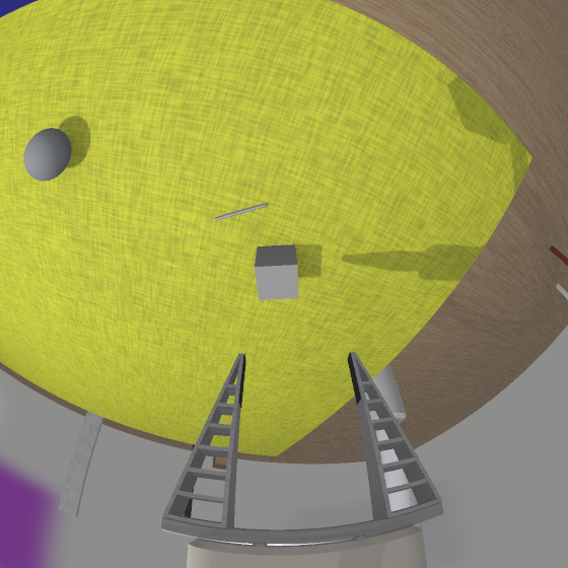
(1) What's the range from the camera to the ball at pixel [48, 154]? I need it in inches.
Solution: I'd estimate 4.4 in.
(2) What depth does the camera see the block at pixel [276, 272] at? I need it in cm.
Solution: Close to 19.0 cm.
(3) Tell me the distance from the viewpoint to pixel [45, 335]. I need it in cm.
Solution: Estimated at 29.1 cm.
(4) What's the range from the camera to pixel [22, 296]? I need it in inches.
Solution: Somewhere near 9.4 in.
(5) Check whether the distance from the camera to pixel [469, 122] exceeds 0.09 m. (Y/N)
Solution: Y
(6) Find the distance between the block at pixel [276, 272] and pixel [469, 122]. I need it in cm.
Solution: Just about 21.4 cm.
